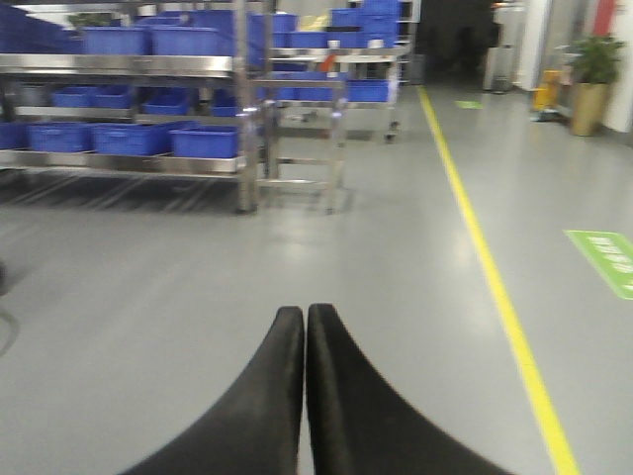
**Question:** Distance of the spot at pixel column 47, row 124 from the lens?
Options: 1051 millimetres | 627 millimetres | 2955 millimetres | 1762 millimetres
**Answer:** 2955 millimetres

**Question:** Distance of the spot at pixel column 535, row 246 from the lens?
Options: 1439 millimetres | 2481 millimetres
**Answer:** 2481 millimetres

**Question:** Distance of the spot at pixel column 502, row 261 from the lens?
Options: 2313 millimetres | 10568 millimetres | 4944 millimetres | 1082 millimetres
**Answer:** 2313 millimetres

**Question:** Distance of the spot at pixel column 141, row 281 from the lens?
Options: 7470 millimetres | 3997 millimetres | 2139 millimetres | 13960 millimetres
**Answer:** 2139 millimetres

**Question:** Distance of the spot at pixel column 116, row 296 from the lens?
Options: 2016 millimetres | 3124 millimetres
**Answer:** 2016 millimetres

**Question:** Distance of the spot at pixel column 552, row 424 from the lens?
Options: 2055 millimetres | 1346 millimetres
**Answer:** 1346 millimetres

